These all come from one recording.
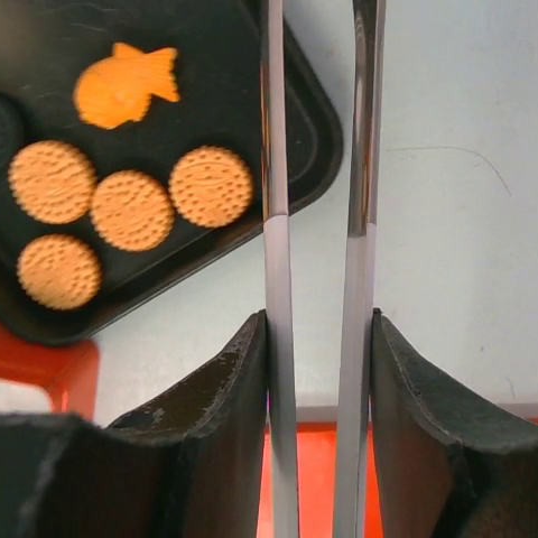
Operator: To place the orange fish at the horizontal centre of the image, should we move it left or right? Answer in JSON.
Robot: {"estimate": "right"}
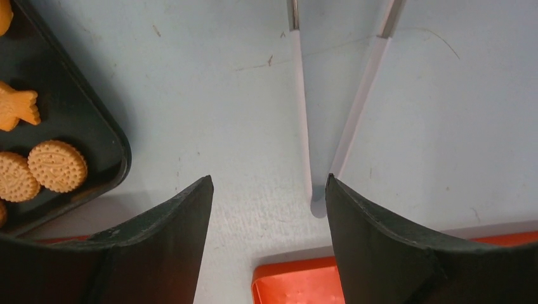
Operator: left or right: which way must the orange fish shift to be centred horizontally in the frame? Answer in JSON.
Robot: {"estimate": "right"}
